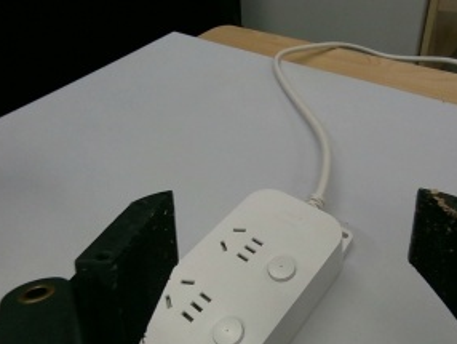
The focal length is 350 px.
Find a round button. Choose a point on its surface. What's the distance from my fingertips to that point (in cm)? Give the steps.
Where the fingertips would meet: pixel (292, 211), depth ≈ 11.2 cm
Round button: pixel (229, 328), depth ≈ 16.9 cm
Forward = object depth - fingertip depth = 16.9 - 11.2 = 5.7 cm
Right of the fingertips ≈ -2.6 cm
Down from the fingertips ≈ 6.0 cm
Distance = sqrt(forward^2 + right^2 + down^2) = sqrt(5.7^2 + (-2.6)^2 + 6.0^2) = 8.7 cm
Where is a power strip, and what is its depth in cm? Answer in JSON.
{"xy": [251, 279], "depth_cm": 18.9}
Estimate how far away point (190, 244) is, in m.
0.251
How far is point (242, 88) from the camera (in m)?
0.418
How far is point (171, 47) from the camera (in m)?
0.524
